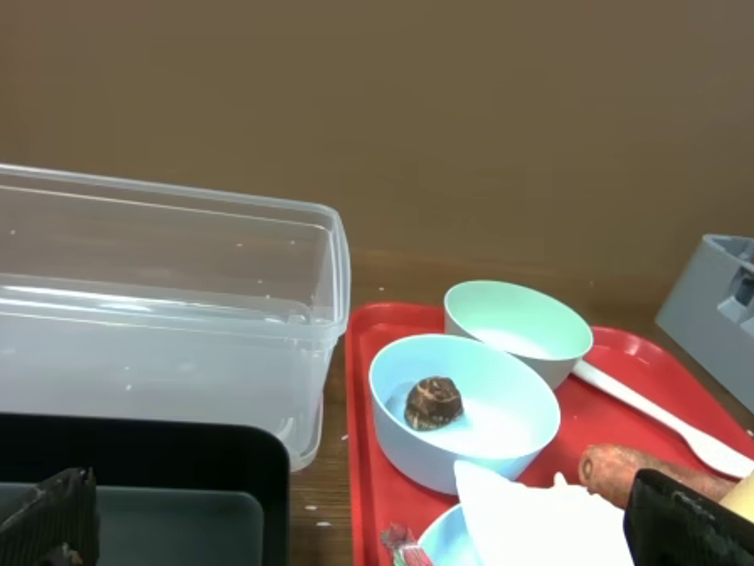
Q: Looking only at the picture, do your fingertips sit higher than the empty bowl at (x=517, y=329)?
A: No.
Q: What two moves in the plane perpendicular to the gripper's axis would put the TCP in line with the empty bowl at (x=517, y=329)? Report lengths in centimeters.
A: Shift 13.0 cm right and 15.6 cm down.
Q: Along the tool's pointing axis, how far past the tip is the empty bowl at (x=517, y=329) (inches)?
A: 13.7 in more.
